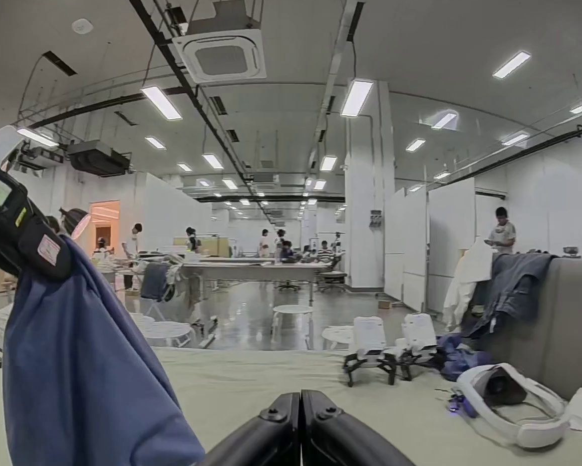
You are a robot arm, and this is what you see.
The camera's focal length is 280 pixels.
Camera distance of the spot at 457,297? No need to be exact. Roughly 3 feet
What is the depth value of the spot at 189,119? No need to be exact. Roughly 22 feet
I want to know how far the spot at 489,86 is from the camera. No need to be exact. Roughly 17 feet
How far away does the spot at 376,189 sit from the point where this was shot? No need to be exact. Roughly 20 feet
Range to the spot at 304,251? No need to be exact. Roughly 24 feet
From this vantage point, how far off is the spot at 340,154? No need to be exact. Roughly 24 feet
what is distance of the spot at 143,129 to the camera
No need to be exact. Roughly 23 feet
